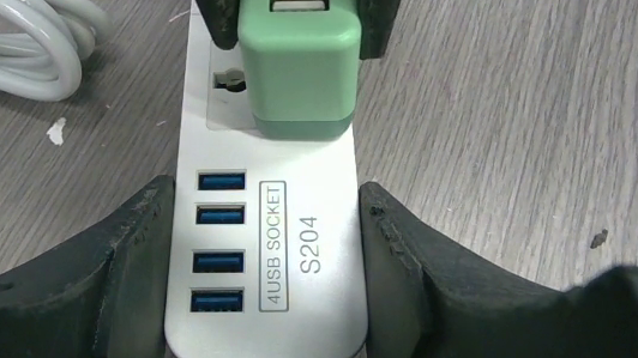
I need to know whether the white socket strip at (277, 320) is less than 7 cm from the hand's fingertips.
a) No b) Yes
b
